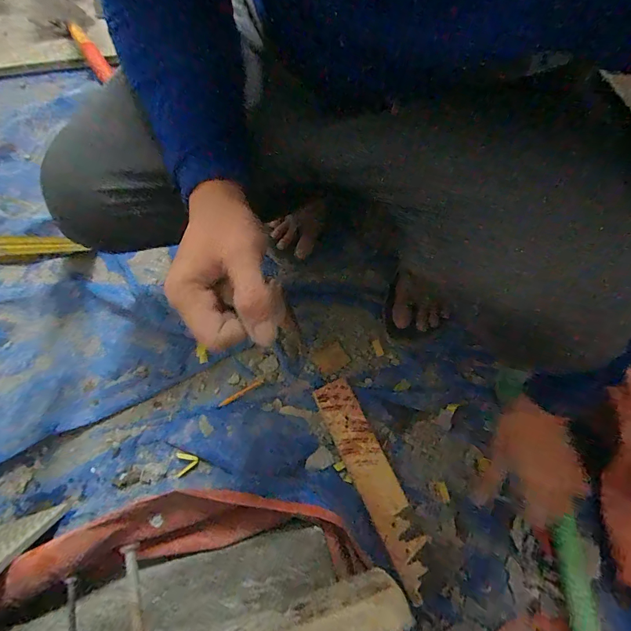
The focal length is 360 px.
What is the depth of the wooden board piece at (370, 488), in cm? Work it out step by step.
Endpoints: (319, 387), (422, 601)
Real size ≈ 33.2 cm
Size in pixels = √((422 − 319)² + (601 − 387)²) = 237 px
Distance = focal length × real size ÷ size in pixels = 360 × 33.2 ÷ 237 = 50.4 cm
